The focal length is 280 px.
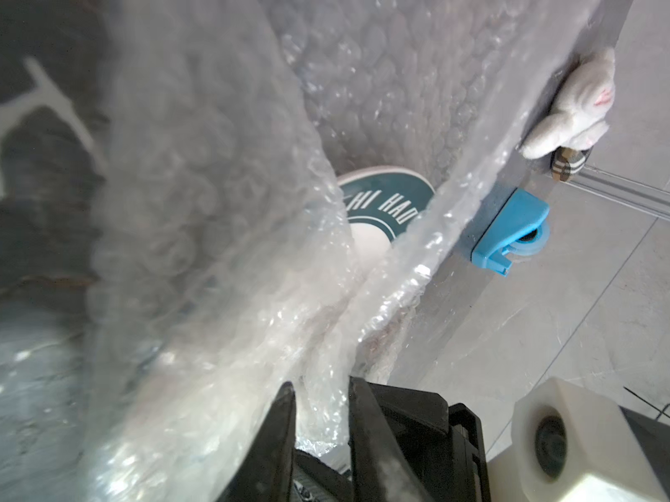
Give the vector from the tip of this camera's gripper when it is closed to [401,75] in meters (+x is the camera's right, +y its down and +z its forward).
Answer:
(0.028, -0.108, 0.005)

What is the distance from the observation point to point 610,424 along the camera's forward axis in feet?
0.303

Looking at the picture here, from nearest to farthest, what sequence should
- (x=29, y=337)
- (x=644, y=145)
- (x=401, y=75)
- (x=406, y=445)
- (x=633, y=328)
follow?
(x=29, y=337)
(x=401, y=75)
(x=406, y=445)
(x=644, y=145)
(x=633, y=328)

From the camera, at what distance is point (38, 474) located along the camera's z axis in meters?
0.081

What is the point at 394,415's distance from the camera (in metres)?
0.159

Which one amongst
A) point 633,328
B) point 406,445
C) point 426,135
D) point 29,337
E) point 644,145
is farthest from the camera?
point 633,328

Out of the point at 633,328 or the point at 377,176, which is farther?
the point at 633,328

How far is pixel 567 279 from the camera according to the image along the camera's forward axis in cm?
64.7

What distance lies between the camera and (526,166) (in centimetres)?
33.6

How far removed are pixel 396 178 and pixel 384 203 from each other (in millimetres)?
12

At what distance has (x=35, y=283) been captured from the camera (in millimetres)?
58

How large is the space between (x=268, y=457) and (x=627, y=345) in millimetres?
800

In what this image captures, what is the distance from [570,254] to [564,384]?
0.707 meters

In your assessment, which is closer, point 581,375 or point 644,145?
point 644,145

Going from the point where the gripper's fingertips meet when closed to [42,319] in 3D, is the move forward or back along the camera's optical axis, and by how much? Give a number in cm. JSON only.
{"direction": "back", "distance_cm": 3.4}

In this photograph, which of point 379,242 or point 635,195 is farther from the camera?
point 635,195

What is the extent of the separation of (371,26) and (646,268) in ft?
2.620

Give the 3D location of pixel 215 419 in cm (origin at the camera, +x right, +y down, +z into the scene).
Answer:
(-5.0, 6.6, 11.7)

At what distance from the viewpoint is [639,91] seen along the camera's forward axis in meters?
0.428

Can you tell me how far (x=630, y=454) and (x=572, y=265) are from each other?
711 mm

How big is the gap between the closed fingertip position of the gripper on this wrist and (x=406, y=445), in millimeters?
96

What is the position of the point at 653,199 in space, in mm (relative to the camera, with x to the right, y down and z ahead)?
(640, -98, 593)

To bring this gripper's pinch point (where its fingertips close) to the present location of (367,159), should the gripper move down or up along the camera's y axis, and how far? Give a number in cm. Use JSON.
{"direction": "up", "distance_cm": 8.3}

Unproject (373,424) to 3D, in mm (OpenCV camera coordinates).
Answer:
(10, 44, 78)

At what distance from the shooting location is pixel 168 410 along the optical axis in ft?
0.327

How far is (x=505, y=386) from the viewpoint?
668mm

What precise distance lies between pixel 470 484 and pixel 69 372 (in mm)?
163
